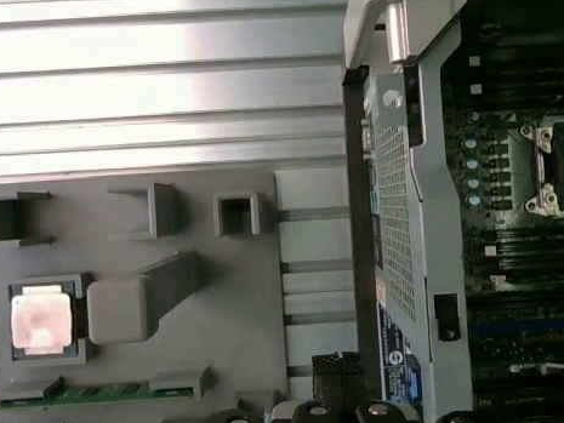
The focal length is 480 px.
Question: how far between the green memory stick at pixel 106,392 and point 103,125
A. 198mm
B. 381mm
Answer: A

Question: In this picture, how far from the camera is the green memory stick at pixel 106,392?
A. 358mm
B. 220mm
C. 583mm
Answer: A

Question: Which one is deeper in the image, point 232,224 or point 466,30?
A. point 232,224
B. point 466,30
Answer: A

